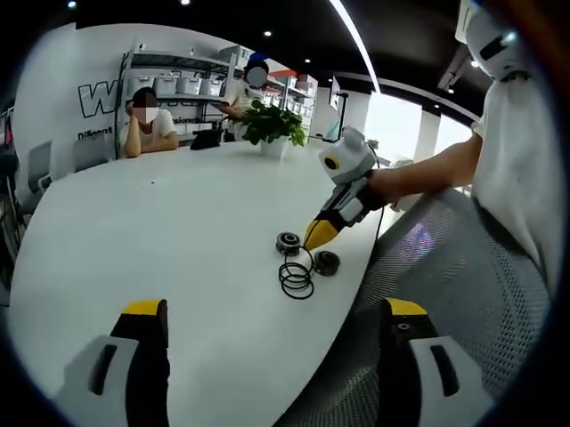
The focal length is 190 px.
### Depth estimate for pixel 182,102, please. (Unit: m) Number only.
2.172

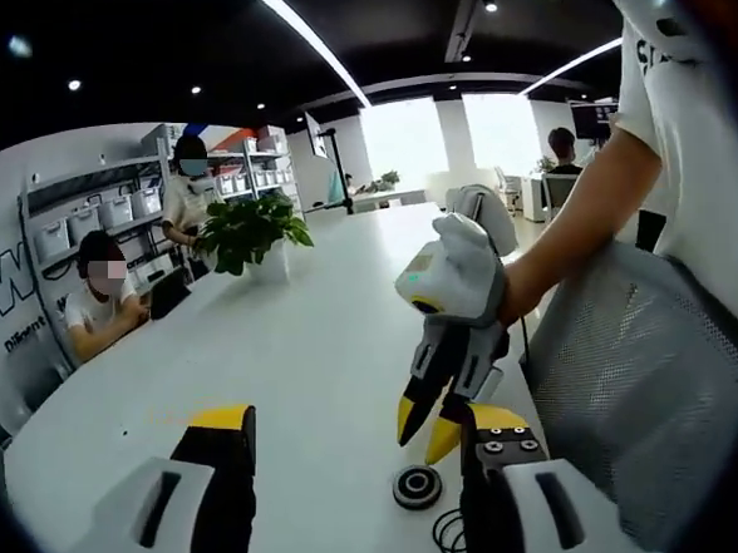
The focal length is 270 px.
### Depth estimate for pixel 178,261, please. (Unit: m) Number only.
2.321

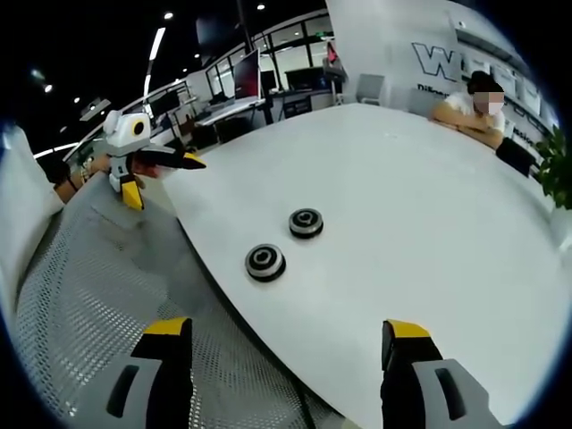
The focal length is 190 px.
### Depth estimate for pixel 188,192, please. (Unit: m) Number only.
0.387

